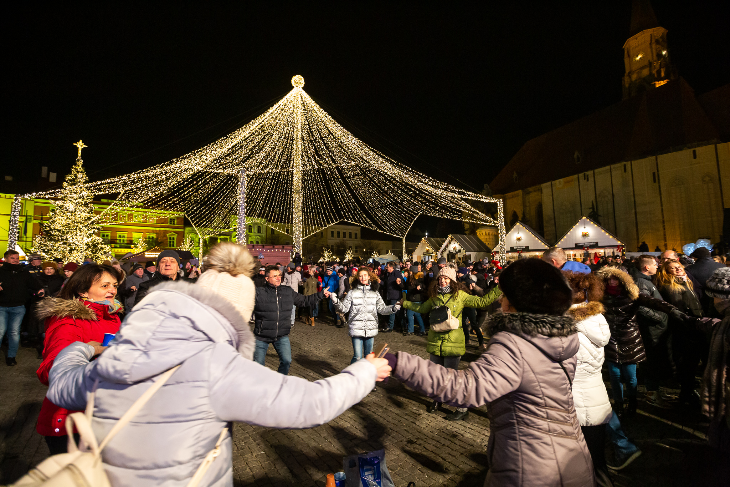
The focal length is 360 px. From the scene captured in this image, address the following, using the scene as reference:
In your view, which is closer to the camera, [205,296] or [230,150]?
[205,296]

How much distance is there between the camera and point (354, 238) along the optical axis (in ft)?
236

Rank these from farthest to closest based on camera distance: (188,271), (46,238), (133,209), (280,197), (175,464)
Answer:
(46,238), (280,197), (133,209), (188,271), (175,464)

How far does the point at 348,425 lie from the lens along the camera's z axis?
4191 millimetres

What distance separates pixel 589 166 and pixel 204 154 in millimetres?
36862

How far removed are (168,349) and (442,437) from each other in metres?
3.58

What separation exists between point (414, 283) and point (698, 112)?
3720 centimetres

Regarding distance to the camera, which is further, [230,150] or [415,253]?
[415,253]

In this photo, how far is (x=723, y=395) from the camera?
2.54 m

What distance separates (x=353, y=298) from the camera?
5.34 m

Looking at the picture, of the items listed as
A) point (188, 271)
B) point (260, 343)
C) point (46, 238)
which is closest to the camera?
point (260, 343)

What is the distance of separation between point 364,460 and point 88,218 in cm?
3009

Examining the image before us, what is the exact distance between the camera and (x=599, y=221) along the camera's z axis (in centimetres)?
3425

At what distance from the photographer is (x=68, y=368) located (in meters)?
1.50

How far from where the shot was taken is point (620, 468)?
3258 mm

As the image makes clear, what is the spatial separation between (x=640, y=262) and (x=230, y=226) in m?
17.5

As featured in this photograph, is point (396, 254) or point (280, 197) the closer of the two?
point (280, 197)

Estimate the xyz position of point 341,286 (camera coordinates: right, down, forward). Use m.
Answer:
(-0.77, 1.39, 11.55)

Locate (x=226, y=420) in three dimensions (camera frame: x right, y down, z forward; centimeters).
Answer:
(-51, 65, 131)

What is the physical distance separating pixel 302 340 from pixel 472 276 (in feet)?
15.7

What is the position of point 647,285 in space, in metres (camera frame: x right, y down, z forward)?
(3.69, 0.55, 4.67)

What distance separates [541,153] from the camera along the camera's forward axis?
4353 centimetres

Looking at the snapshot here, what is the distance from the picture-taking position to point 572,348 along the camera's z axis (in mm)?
1845
